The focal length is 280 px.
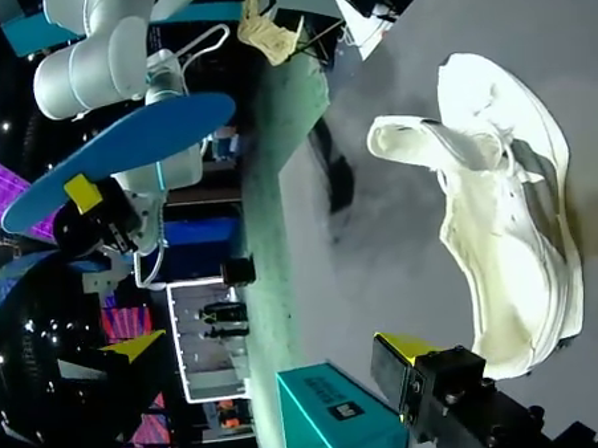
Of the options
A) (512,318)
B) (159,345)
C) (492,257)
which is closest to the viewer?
(159,345)

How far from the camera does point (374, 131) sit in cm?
16.7

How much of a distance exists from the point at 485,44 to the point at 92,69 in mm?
487

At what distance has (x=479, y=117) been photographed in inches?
7.32

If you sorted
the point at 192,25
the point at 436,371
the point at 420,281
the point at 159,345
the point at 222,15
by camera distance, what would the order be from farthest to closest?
the point at 192,25
the point at 222,15
the point at 420,281
the point at 159,345
the point at 436,371

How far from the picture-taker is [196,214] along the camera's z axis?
5.841 metres

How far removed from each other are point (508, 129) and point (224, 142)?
6206 millimetres

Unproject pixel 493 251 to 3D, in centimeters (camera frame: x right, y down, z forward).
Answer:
(15.7, 2.0, 18.5)

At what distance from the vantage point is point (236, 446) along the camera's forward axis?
494.9 centimetres

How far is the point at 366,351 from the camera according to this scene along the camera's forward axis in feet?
1.653

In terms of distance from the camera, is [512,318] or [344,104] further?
[344,104]

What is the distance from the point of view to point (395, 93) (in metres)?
0.373

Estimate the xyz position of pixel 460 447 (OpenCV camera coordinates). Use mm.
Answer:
(36, 47, 38)

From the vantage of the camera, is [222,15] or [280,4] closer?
[280,4]

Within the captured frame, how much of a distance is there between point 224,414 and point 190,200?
4.979 meters

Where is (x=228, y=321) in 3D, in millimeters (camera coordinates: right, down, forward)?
(-1555, 2167, 5861)

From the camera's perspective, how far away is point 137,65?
1.058ft

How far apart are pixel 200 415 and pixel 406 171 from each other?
676.6 centimetres

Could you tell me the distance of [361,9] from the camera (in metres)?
0.674

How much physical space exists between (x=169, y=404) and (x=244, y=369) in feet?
6.612

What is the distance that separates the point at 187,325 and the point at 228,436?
2.913 metres

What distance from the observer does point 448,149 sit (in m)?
0.125
